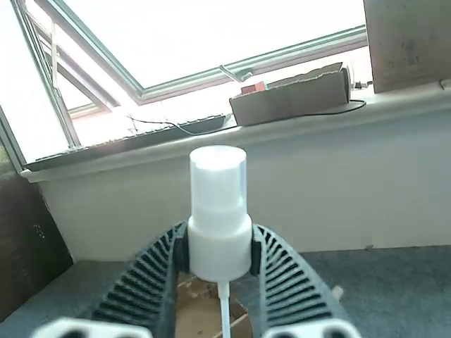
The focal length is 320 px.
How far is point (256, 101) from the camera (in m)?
0.492
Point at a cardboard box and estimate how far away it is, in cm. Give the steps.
Position in the image: (321, 89)
Opposite edges: (235, 116), (349, 81)
Apparent span = sqrt((349 - 235)**2 + (116 - 81)**2) = 119 px
Actual span ~ 17.9 cm
Depth = focal length * actual span / apparent span = 320 * 17.9 / 119 = 48.1 cm
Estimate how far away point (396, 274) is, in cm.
48.8
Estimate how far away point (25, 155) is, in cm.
76.6
